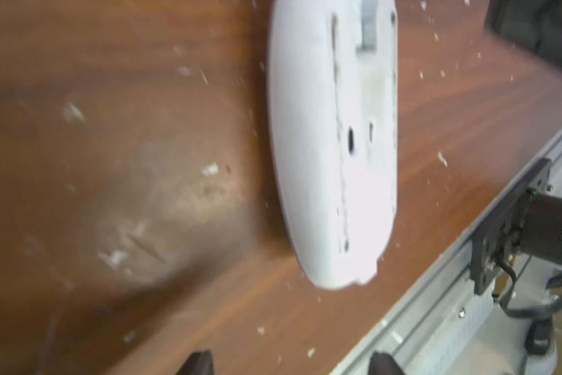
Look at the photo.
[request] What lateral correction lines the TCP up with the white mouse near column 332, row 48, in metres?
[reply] right: 0.014
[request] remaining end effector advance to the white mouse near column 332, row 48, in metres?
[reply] 0.050
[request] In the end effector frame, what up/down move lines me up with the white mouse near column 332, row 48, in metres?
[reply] up: 0.070
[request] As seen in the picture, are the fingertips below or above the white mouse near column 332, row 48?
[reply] below
